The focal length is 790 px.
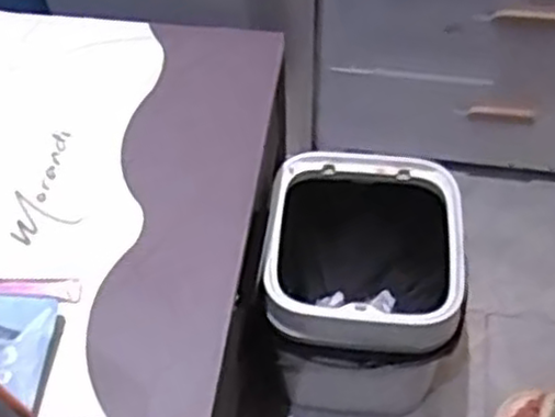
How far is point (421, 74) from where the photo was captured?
1168mm

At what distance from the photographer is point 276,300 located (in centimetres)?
87.4

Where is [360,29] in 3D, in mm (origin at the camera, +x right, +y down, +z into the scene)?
(116, -252, 1111)

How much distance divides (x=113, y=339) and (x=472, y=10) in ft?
2.080

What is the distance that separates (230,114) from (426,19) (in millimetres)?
349

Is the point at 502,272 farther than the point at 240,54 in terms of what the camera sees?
Yes

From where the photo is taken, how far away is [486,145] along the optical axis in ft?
4.118

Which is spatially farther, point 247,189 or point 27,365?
point 247,189

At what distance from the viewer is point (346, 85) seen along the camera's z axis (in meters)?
1.213

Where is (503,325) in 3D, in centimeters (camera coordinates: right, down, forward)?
(32.7, 16.8, 119.5)

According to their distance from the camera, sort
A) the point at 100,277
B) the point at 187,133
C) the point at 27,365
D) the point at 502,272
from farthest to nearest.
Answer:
the point at 502,272 → the point at 187,133 → the point at 100,277 → the point at 27,365

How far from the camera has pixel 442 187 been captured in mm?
950

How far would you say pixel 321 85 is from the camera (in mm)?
1226

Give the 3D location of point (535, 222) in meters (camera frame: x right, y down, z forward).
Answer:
(0.400, 0.020, 1.273)

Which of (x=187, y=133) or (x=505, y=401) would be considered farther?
(x=505, y=401)

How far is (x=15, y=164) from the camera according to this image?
32.65 inches

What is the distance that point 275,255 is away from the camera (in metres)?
0.891

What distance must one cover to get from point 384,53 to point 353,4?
101mm

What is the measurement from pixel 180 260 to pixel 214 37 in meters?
0.310

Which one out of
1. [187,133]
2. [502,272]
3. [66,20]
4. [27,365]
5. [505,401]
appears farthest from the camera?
[502,272]

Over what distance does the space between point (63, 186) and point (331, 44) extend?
49.8 cm

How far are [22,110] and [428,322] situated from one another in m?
0.503

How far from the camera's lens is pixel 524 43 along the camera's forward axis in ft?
3.545
